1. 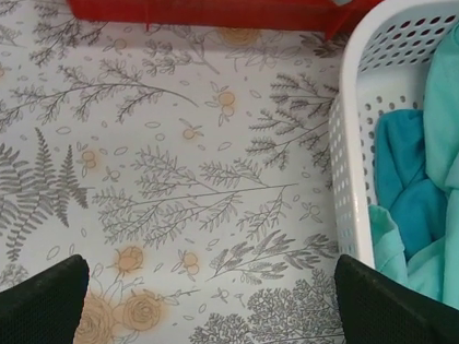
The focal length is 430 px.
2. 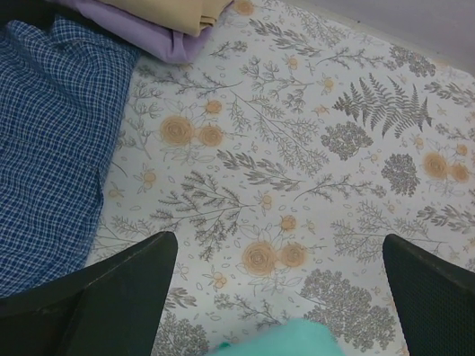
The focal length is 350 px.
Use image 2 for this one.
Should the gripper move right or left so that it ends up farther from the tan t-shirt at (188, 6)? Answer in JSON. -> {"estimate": "right"}
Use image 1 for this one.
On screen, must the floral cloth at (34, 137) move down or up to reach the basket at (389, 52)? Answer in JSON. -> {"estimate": "up"}
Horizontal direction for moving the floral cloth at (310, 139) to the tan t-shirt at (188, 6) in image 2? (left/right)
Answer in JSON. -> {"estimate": "left"}
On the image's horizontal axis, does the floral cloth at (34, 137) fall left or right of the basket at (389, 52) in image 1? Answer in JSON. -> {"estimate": "left"}
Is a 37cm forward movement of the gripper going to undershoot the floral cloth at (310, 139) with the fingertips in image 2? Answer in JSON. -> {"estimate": false}
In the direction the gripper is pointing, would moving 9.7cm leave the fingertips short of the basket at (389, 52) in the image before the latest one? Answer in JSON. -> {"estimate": true}
